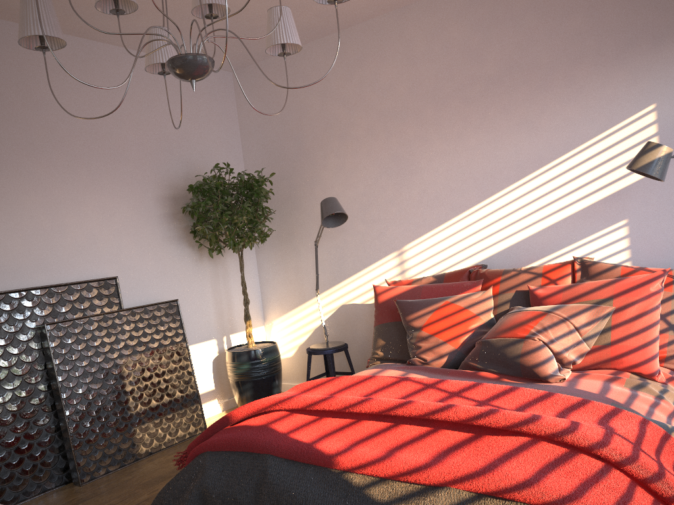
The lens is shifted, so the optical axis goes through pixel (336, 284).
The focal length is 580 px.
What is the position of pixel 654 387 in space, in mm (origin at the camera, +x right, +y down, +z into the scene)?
(1458, 474, 2676)

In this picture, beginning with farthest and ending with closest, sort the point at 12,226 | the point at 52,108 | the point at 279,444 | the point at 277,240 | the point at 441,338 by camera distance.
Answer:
the point at 277,240
the point at 52,108
the point at 12,226
the point at 441,338
the point at 279,444

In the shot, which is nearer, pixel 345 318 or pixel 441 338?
pixel 441 338

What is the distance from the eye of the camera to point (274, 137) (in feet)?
16.5

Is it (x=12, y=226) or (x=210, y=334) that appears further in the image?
(x=210, y=334)

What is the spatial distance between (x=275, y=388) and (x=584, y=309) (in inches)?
98.3

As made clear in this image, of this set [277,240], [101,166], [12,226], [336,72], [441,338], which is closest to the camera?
[441,338]

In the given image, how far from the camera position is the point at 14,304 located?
3501 mm

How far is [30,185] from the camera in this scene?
3706 millimetres

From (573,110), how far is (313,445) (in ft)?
8.75

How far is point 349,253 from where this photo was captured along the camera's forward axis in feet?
15.5

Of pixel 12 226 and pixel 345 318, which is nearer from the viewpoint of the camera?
pixel 12 226

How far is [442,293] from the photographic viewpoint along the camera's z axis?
3.74m

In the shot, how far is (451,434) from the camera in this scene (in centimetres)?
215

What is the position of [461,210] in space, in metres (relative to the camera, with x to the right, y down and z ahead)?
(0.88, -0.52, 4.12)

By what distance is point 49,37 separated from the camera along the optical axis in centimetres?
220

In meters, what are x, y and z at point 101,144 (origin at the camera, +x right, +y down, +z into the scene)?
(-1.67, -0.99, 4.13)

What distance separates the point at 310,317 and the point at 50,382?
213 centimetres

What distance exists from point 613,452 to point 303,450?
1.10 m

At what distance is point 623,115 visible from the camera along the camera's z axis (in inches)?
136

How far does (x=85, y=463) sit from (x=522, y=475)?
2.84 m

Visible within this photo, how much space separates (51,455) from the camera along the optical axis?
141 inches

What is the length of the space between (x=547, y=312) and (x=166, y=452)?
2665mm
